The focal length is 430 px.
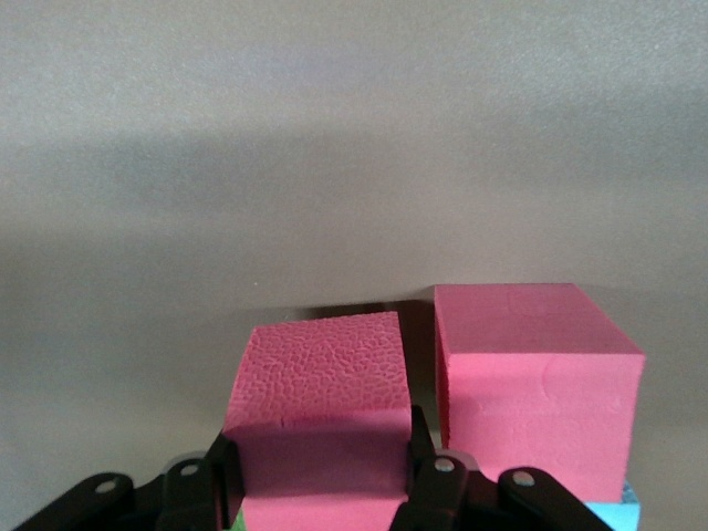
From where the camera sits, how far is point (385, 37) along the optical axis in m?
0.16

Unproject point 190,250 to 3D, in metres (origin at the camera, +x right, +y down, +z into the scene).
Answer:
(-0.077, -0.008, 0.199)

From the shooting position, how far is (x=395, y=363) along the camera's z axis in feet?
0.49

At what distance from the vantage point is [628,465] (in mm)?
211

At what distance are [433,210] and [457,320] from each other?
4.8cm

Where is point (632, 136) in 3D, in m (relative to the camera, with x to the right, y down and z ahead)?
(0.106, -0.050, 0.162)

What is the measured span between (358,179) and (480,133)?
5.2 cm

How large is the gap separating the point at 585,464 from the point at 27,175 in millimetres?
261

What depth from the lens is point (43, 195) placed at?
0.653 ft

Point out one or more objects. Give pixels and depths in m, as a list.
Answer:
- red block (321, 386): 0.143 m

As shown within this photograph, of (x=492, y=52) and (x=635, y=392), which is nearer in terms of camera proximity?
(x=635, y=392)

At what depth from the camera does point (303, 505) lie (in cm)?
14.0

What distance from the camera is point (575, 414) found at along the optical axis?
139 millimetres

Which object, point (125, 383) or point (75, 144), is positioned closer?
point (75, 144)

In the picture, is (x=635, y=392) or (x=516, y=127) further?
(x=516, y=127)

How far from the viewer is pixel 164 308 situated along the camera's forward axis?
0.21m

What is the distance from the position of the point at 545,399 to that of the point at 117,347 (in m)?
0.20

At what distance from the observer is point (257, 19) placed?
6.46 inches
